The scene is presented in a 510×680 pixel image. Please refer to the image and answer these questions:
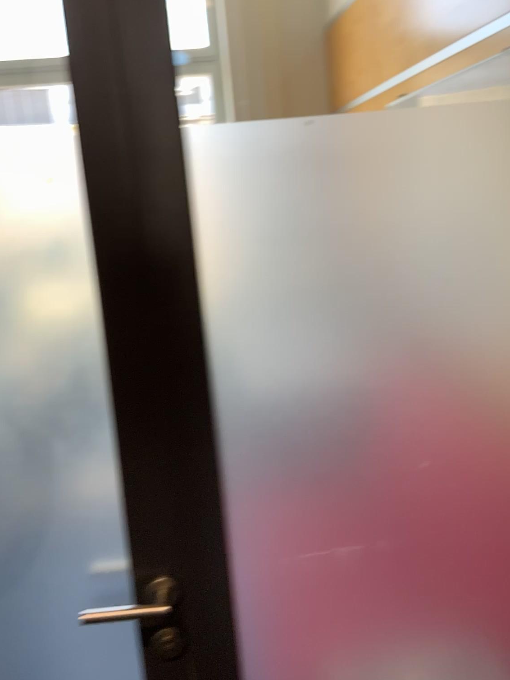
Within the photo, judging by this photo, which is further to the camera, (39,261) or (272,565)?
(272,565)

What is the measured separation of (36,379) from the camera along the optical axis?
3.72 ft

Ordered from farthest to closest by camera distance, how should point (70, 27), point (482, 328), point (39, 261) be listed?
point (482, 328)
point (39, 261)
point (70, 27)

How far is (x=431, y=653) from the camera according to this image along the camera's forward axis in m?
1.27

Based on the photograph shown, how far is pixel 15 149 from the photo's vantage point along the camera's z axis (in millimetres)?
1062

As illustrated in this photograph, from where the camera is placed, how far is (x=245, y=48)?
4645 mm

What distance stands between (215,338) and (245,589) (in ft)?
1.36

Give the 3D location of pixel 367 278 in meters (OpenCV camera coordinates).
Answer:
(0.18, -0.10, 1.14)

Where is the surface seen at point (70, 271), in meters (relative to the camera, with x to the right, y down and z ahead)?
(-0.28, -0.10, 1.11)

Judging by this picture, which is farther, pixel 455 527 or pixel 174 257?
pixel 455 527

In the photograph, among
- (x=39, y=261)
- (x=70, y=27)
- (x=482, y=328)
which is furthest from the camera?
(x=482, y=328)

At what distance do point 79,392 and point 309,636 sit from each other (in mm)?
559

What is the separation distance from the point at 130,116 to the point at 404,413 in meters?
0.63

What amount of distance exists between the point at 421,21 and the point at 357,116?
2.04 metres

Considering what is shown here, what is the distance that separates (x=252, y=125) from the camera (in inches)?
42.9

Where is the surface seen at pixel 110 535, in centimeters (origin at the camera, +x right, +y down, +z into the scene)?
(-23, 31, 119)

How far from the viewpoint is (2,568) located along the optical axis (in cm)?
118

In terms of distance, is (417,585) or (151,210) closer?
(151,210)

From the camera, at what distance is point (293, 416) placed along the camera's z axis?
1.16 meters

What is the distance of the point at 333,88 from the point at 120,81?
3.66 m

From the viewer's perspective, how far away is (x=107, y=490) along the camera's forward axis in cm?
118

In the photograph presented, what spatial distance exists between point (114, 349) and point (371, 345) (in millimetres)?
402

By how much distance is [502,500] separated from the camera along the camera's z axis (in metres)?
1.23
